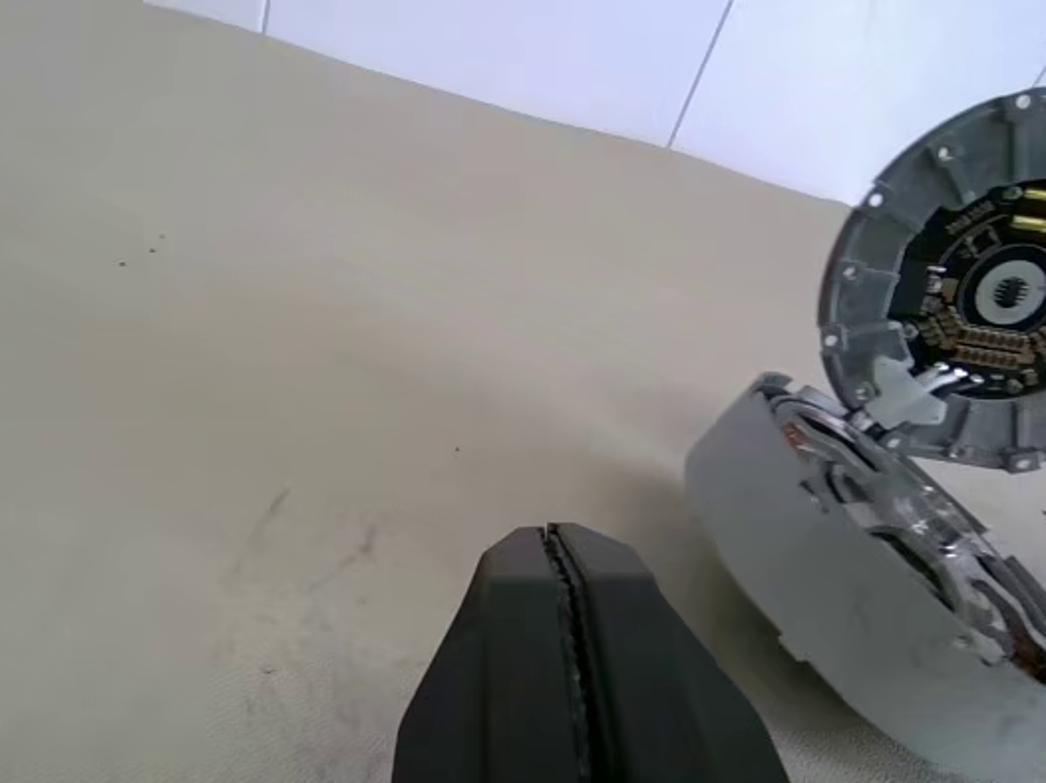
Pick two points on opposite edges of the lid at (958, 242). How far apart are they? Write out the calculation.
True size ≈ 7.5 cm
Edges: (958, 116), (958, 460)
Size in pixels = 460 - 116 = 344 px
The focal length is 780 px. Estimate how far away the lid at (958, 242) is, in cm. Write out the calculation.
Depth = focal length × true size / size in pixels = 780 × 7.5 / 344 = 17.0 cm
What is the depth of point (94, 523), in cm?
13.9
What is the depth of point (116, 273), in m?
0.207
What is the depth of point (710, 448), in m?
0.178
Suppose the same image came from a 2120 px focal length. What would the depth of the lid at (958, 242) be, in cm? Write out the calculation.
Depth = focal length × true size / size in pixels = 2120 × 7.5 / 344 = 46.2 cm
